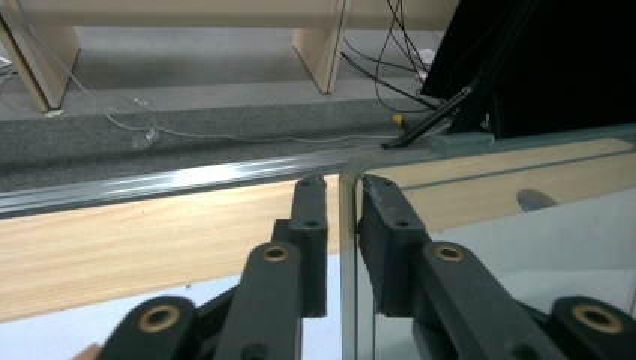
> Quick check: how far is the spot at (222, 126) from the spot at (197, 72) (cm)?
About 48.1 cm, straight-line.
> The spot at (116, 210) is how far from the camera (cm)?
Roughly 27.2 cm.
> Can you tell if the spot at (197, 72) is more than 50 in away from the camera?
Yes
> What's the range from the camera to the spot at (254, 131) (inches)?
Depth: 54.9 in.
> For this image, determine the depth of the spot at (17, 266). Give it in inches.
The depth is 9.0 in.
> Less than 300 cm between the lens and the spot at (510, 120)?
Yes
